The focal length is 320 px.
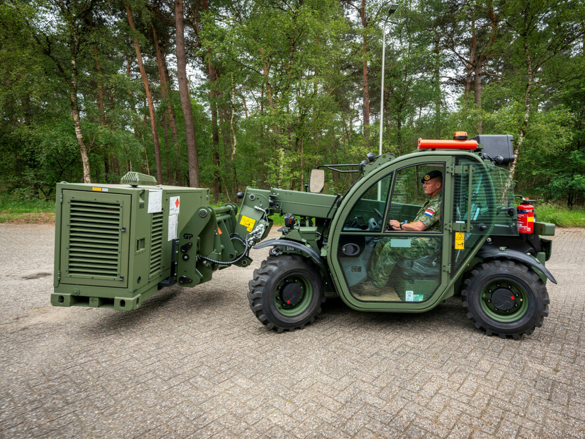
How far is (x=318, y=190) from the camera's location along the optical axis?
410 centimetres

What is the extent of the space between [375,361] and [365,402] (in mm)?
598

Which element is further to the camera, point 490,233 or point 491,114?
point 491,114

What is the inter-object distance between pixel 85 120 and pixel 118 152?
2.68 meters

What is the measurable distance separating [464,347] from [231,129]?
1904cm

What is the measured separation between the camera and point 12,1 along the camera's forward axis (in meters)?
12.8

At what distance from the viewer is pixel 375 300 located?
3.47 m

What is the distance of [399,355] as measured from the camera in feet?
9.84

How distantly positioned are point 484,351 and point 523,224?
1546 mm

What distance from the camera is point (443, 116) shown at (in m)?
18.8

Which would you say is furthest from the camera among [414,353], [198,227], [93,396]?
[198,227]

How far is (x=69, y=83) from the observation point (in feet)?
48.7

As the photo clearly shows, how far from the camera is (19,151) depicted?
18.4 metres

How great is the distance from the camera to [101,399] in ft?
7.98

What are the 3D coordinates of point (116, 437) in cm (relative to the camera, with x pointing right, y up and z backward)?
(-112, -139, -205)

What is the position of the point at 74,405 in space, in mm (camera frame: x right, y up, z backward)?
(-1582, -1356, -2355)

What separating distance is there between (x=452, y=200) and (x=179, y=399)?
3.13 m

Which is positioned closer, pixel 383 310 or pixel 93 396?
pixel 93 396

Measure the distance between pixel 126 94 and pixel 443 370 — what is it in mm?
19967

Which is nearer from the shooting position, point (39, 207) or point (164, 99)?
point (39, 207)

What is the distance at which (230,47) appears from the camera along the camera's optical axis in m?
11.7

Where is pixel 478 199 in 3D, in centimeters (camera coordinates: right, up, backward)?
(203, 22, -336)

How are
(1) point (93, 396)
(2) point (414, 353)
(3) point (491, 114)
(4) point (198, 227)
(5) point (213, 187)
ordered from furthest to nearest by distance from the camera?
(5) point (213, 187) → (3) point (491, 114) → (4) point (198, 227) → (2) point (414, 353) → (1) point (93, 396)
